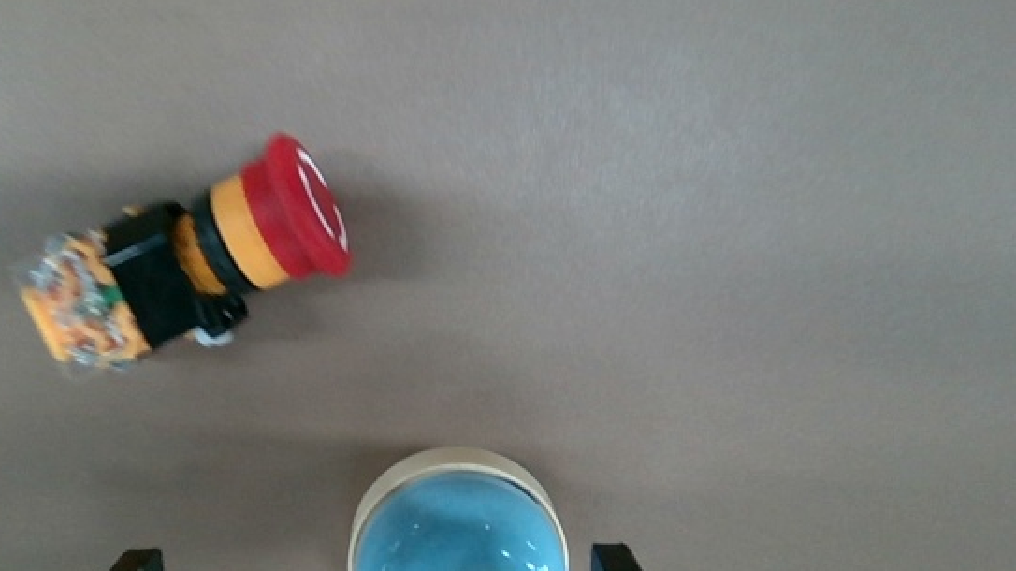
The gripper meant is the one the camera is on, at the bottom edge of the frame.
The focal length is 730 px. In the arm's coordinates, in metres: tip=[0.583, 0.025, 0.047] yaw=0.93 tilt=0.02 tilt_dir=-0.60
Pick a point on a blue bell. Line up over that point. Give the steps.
Blue bell: pixel (459, 566)
Where the gripper would land: (383, 505)
Gap right in the picture ≈ 0.019 m
Gap up in the picture ≈ -0.011 m
Picture right, in the arm's axes = (cos(yaw), sin(yaw)) = (cos(0.93), sin(0.93)) = (0.598, 0.802)
Picture up, in the arm's axes = (-sin(yaw), cos(yaw)) = (-0.802, 0.598)
Move = gap right · picture right + gap up · picture up = 0.019 · (0.598, 0.802) + (-0.011) · (-0.802, 0.598) = (0.020, 0.009) m
Goal = tip + move = (0.583, 0.025) + (0.020, 0.009) = (0.603, 0.034) m
Length of the move = √(0.020² + 0.009²) = 0.022 m
Lined up before moving (within 0.02 m)? 0.022 ≥ 0.02, so no
